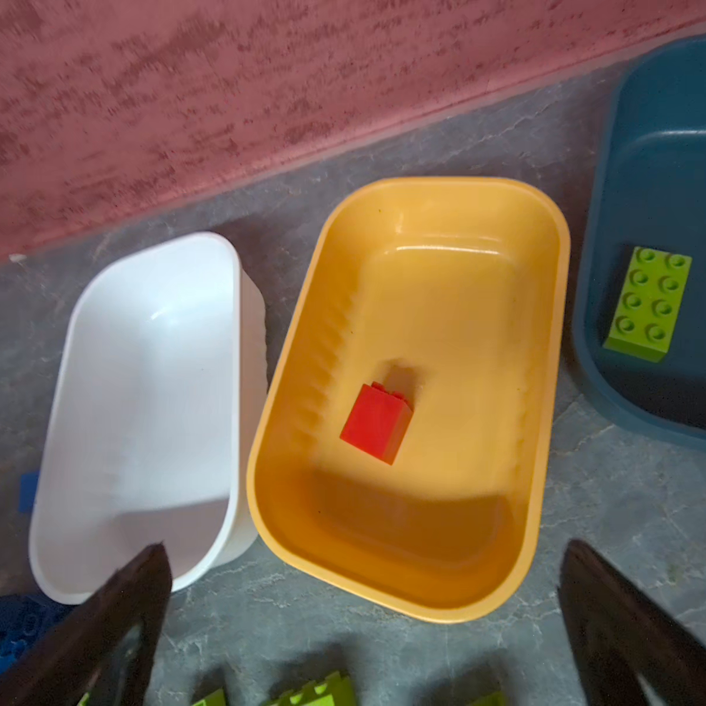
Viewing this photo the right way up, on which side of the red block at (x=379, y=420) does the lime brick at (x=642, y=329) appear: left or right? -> right
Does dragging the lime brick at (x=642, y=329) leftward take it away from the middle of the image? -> no
